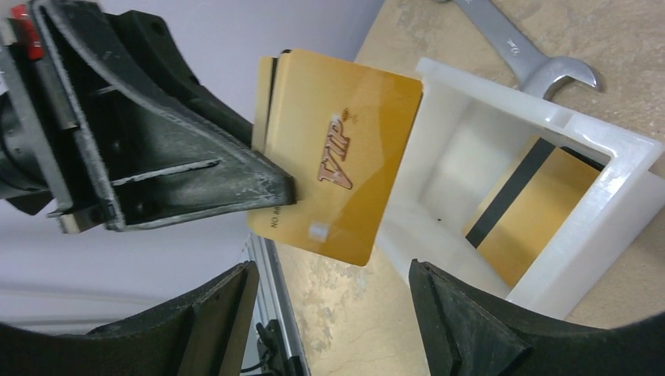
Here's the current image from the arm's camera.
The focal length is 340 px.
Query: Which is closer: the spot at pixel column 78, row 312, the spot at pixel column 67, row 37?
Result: The spot at pixel column 67, row 37.
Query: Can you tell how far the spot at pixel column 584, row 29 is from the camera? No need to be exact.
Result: About 8 inches.
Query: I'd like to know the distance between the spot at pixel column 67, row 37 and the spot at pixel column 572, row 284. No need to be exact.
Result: About 10 inches.
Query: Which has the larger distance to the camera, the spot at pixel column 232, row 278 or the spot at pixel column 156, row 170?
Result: The spot at pixel column 156, row 170.
